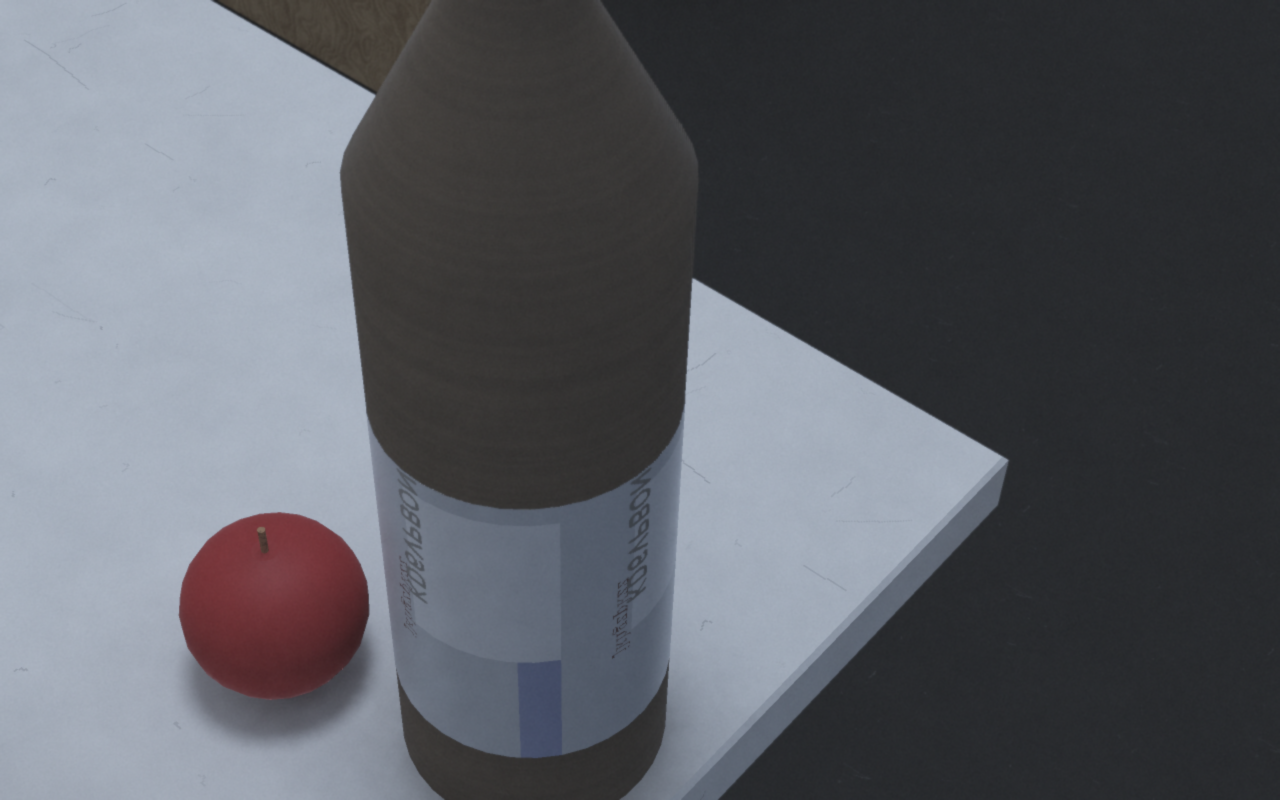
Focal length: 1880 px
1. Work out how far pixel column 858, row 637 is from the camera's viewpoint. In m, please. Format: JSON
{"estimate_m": 0.677}
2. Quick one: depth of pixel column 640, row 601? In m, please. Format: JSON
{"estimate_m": 0.540}
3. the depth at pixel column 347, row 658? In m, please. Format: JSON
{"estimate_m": 0.616}
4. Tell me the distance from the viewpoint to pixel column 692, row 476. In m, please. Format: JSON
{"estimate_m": 0.705}
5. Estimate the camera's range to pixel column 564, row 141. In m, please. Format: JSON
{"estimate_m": 0.424}
